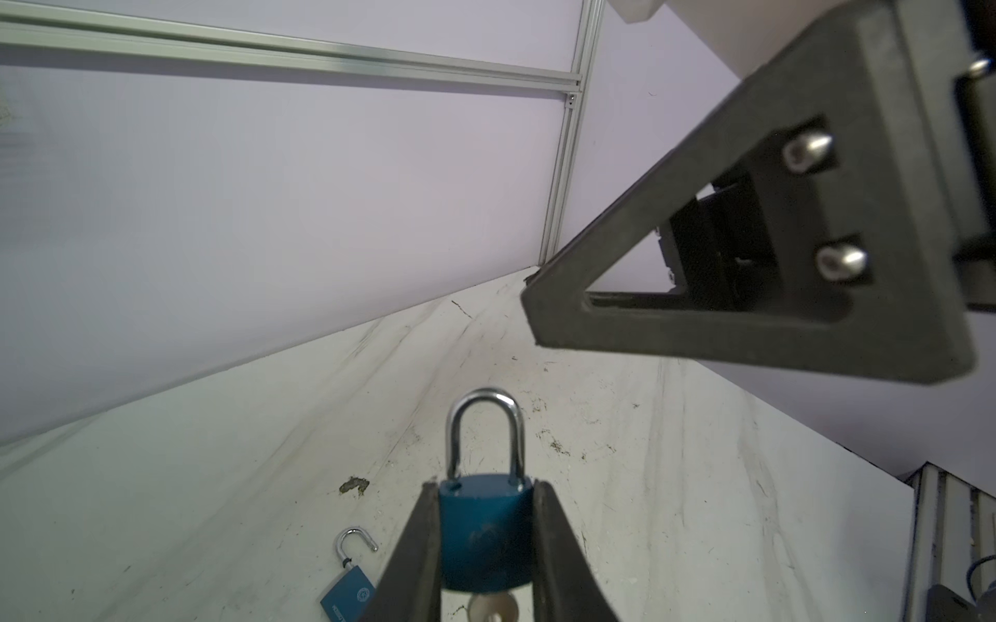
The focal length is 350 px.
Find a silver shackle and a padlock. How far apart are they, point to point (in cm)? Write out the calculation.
Silver shackle: at (516, 443), depth ≈ 9.3 cm
Padlock: at (485, 504), depth ≈ 8.7 cm
Difference across the image ≈ 1.4 cm
Depth difference = 9.3 − 8.7 = 0.6 cm
Distance = √(difference across the image² + depth difference²) = √(1.4² + 0.6²) = 1.5 cm
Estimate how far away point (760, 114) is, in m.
0.067
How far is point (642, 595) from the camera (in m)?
0.338
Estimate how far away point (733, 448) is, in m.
0.491
